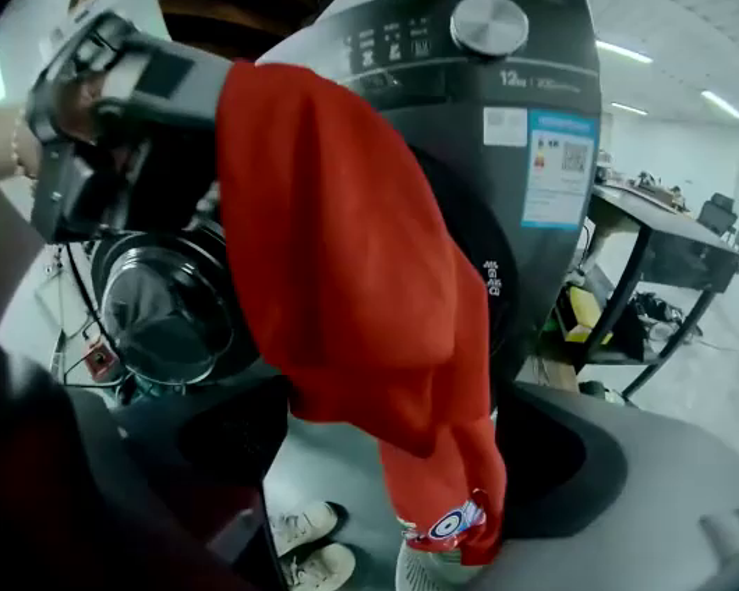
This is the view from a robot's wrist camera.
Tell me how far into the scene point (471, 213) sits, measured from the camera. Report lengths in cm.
17.9 centimetres
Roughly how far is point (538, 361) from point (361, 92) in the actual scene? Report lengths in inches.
34.2 inches
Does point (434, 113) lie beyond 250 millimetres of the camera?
no
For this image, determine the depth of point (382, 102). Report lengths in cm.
14.9 centimetres
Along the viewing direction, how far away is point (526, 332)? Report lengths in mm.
235 millimetres
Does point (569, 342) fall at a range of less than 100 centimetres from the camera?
yes
